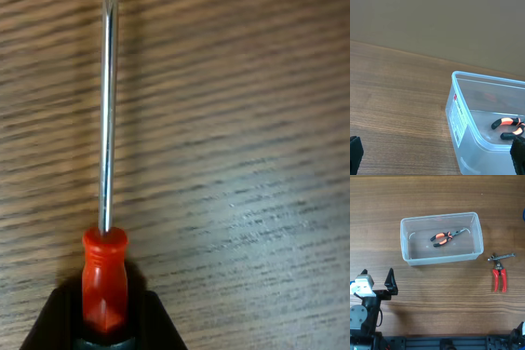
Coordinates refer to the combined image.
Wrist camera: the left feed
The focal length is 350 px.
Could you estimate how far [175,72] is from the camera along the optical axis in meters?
0.08

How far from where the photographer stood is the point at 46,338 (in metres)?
0.06

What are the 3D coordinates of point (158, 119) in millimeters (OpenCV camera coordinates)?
(-4, -12, 79)

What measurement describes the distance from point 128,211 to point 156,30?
0.04m

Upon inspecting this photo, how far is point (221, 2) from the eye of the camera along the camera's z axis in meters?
0.07

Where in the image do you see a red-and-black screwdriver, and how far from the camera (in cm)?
[105,274], 7.8 cm

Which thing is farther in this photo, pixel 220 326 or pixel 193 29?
pixel 220 326

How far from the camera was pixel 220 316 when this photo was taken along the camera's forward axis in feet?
0.35

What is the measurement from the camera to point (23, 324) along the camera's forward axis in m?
0.09

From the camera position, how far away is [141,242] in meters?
0.09

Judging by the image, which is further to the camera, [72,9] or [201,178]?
[201,178]

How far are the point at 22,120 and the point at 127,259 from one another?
0.147ft

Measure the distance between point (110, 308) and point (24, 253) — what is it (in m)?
0.03

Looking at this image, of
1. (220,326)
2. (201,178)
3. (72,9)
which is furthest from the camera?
(220,326)

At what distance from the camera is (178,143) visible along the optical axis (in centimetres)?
8.3

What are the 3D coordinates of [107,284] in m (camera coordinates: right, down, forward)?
(-0.015, 0.025, 0.078)

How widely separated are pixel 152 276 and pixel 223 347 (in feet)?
0.12

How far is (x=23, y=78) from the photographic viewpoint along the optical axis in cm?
6.8
